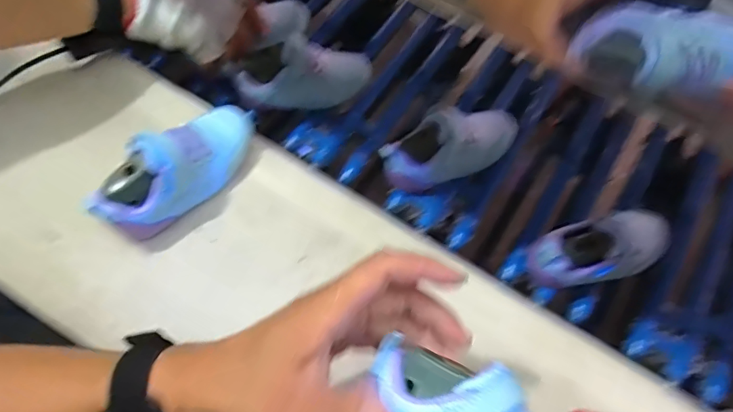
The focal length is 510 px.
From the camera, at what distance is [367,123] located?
1.914ft

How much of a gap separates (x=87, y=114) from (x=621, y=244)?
0.54 metres

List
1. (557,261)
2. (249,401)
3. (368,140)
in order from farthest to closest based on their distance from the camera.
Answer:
(368,140) → (557,261) → (249,401)

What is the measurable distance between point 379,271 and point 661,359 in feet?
1.20

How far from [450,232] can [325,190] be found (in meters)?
0.15

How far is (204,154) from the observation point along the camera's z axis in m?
0.45

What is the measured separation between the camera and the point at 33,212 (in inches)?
17.95

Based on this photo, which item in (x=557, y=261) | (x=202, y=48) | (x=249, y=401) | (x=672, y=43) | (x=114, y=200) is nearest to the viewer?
(x=249, y=401)

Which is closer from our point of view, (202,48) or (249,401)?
(249,401)

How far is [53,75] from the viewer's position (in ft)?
1.68

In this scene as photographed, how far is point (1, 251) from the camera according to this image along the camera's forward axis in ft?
1.42

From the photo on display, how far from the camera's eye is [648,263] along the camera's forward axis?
1.679ft

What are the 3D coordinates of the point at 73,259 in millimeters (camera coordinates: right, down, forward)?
(-258, 47, 448)

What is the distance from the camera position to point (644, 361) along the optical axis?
0.50 metres

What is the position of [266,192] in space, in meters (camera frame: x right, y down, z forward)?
(-0.095, -0.013, 0.478)

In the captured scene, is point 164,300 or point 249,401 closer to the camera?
point 249,401

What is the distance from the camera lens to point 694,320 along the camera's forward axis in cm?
50.7

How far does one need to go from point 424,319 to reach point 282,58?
1.122 ft

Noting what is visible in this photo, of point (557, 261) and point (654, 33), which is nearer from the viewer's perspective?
point (654, 33)

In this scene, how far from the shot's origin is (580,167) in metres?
0.60

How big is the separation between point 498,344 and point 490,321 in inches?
0.80

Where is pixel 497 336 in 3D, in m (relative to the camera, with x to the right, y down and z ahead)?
(0.114, 0.114, 0.444)

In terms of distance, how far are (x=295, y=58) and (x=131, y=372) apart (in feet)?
1.20
